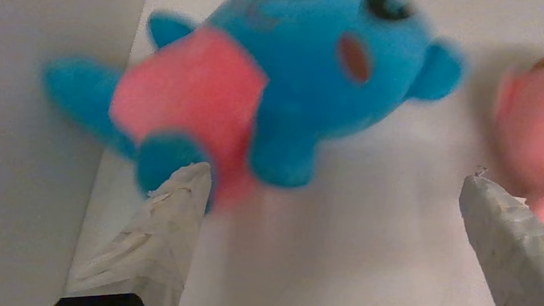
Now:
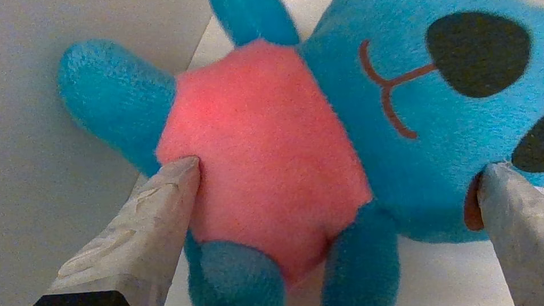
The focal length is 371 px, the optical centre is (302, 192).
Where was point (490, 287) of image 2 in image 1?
[376, 176]
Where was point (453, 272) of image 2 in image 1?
[350, 170]
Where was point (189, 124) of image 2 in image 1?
[139, 88]
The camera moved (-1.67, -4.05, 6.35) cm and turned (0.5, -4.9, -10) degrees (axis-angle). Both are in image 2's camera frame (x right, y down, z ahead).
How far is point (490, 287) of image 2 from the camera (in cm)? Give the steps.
In image 1: (376, 176)
Lens distortion: small
With the camera's turn undone = (376, 176) rotated by (-0.5, 4.9, 10) degrees = (411, 195)
Parallax in y = 195 - 287 = -92 px
Pixels from centre = 195 - 192 = 3 px
Depth = (focal length × move down - pixels from centre × move ahead) / parallax = (371 × (-4.05) - 3 × 6.35) / (-92) = (-1502.55 - 19.05) / (-92) = -1521.6 / (-92) = 16.5 cm
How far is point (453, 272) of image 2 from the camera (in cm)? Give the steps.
In image 1: (350, 170)
Lens distortion: small
With the camera's turn undone = (350, 170) rotated by (-0.5, 4.9, 10) degrees = (385, 185)
Parallax in y = 185 - 272 = -87 px
Pixels from centre = 185 - 192 = -7 px
Depth = (focal length × move down - pixels from centre × move ahead) / parallax = (371 × (-4.05) - (-7) × 6.35) / (-87) = (-1502.55 - (-44.45)) / (-87) = -1458.1 / (-87) = 16.8 cm
